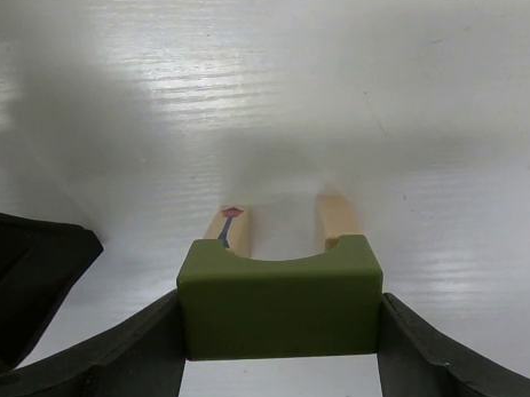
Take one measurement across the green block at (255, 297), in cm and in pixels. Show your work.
True size ≈ 5.9 cm
Edges: (179, 300), (380, 294)
Size in pixels = sqrt((380 - 179)^2 + (300 - 294)^2) = 201 px
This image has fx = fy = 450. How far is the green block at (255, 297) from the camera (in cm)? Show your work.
Distance from the camera = focal length * true size / size in pixels = 450 * 5.9 / 201 = 13.2 cm
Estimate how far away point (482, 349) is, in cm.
24.6
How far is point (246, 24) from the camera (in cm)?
18.9
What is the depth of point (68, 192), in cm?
21.0
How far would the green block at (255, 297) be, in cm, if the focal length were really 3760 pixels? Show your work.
Distance from the camera = focal length * true size / size in pixels = 3760 * 5.9 / 201 = 110.4 cm
